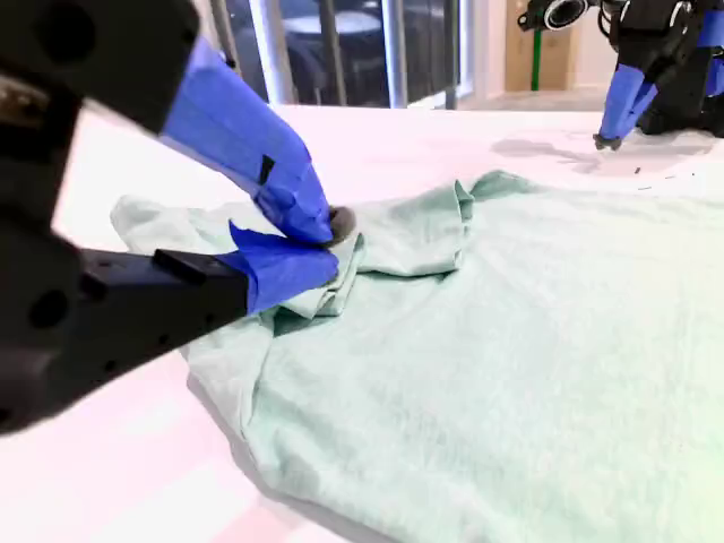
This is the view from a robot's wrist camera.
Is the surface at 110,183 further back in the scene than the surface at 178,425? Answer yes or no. Yes
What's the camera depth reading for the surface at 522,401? Maybe 15.8 centimetres.
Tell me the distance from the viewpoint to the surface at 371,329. Somewhere near 19.8 centimetres.
